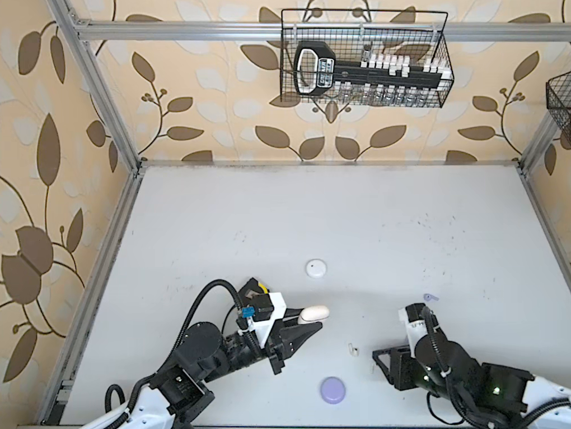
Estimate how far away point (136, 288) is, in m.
0.980
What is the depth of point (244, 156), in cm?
125.5
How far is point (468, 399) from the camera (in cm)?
61.2
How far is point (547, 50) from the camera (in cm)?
98.6
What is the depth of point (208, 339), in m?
0.590
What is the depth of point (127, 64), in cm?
101.8
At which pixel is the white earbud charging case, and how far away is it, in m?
(316, 268), 0.984 m
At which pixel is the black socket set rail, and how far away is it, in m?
(317, 72), 0.857 m
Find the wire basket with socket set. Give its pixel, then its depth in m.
(329, 58), 0.826 m
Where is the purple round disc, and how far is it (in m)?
(332, 390), 0.817 m
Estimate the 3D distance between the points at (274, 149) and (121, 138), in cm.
43.8
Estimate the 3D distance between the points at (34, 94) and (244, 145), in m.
0.533
